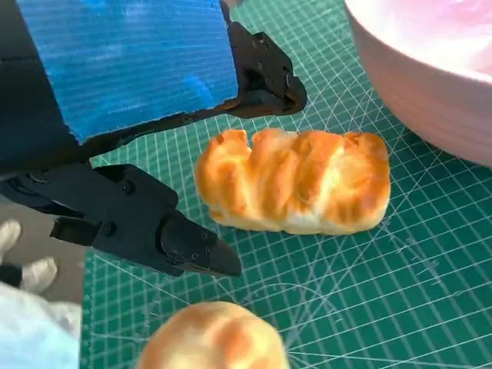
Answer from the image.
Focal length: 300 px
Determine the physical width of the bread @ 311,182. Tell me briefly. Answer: About 0.057 m across.
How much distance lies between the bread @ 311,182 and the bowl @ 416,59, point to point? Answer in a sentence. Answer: It comes to 0.069 m.
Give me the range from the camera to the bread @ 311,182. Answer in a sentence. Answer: It's about 0.153 m away.
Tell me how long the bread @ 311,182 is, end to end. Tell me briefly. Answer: Best guess, 0.107 m.
